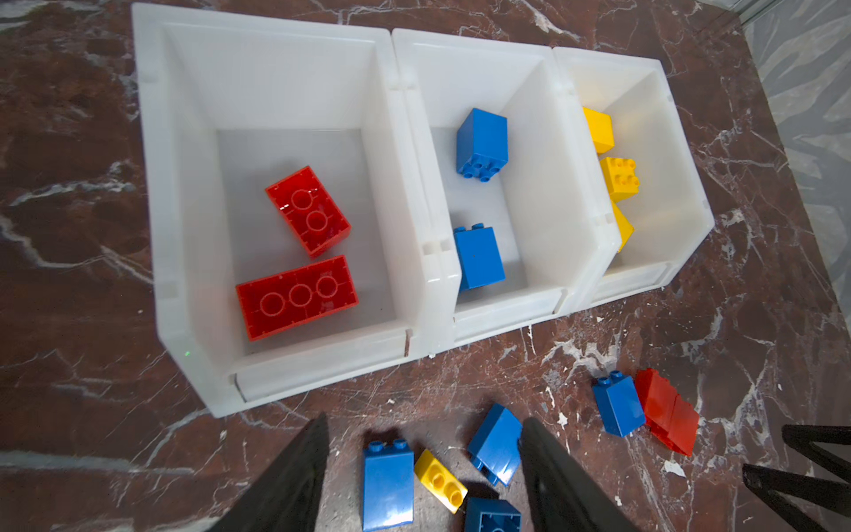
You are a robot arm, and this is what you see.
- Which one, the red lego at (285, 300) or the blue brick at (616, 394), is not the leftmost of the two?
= the blue brick
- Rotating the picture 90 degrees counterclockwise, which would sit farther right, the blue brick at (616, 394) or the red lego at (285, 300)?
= the blue brick
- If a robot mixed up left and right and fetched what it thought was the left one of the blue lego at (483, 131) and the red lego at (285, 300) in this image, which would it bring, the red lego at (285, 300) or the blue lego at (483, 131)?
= the blue lego
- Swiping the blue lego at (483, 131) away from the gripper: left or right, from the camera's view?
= right
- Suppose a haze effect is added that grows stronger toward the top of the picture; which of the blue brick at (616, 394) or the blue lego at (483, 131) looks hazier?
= the blue lego
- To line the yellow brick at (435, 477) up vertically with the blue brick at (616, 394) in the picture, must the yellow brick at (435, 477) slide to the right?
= yes
